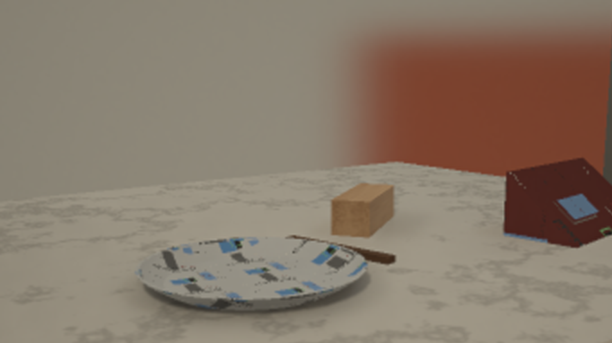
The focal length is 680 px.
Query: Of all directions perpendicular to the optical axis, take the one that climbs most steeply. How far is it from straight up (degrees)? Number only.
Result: 8
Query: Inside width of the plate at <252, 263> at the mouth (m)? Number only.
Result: 0.15
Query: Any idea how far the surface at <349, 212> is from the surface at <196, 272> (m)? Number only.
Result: 0.16
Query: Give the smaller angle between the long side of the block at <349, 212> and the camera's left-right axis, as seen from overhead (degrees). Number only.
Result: 71
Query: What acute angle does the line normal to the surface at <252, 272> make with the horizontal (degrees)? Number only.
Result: 90
